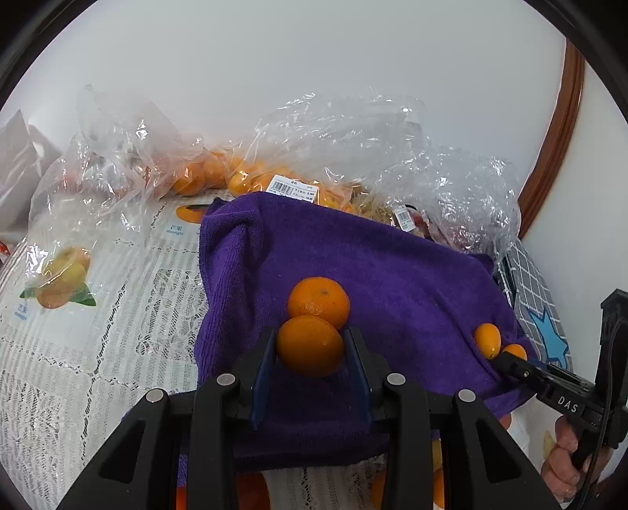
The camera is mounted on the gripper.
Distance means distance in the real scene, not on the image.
The straight-line distance between the spot at pixel <352, 123> and the spot at pixel <313, 479> is 15.2 in.
The spot at pixel <193, 260> sits 7.3 in from the camera.
For the spot at pixel <239, 300> versus the spot at pixel <313, 479>, closer to the camera is the spot at pixel <313, 479>.
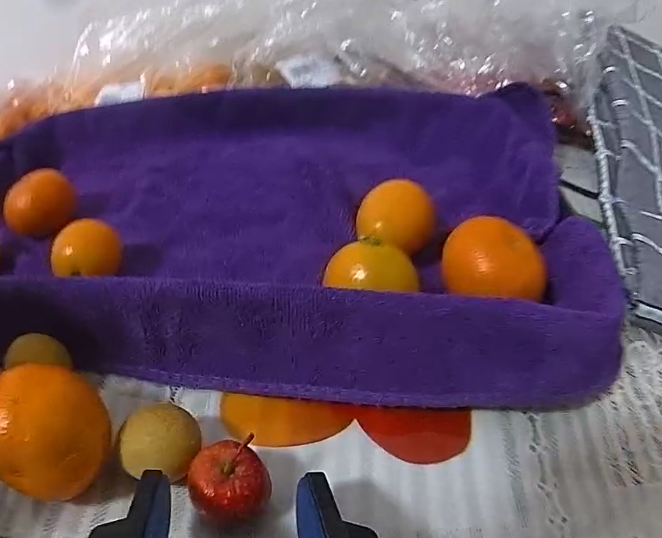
The straight-line distance between the spot at pixel <80, 514> and the spot at pixel <463, 523> is 4.5 in.
The spot at pixel <15, 343> sits 5.7 in from the camera.
For the spot at pixel <463, 523> versus the spot at pixel <588, 110>, closer to the camera is the spot at pixel <463, 523>.
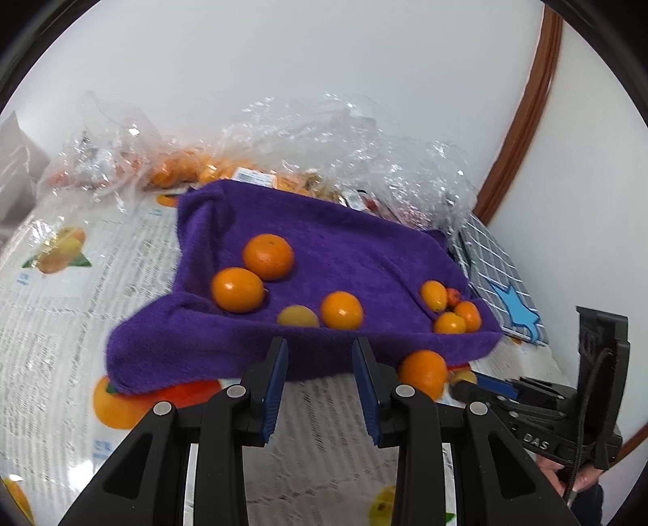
The straight-line distance between the spot at pixel <183, 214> and the spot at pixel <400, 268> is 10.5 in.
The spot at pixel <400, 268> sits 12.6 in from the camera.
For the spot at pixel <235, 286> versus the spot at pixel <258, 174>, closer to the camera is the spot at pixel <235, 286>.
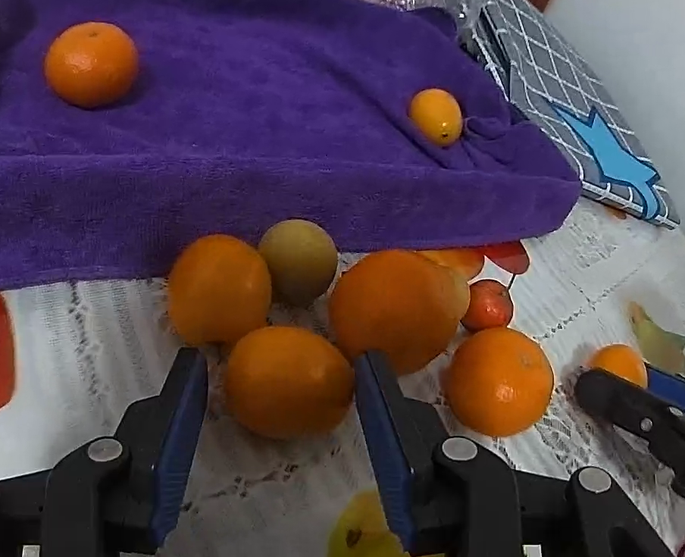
The straight-line distance between the spot at pixel <580, 116> and the spot at pixel <493, 244> is 11.0 in.
The spot at pixel <493, 244> sits 9.4 in from the camera.
For the spot at pixel <580, 116> versus the spot at pixel <398, 337>, closer to the camera is the spot at pixel <398, 337>.
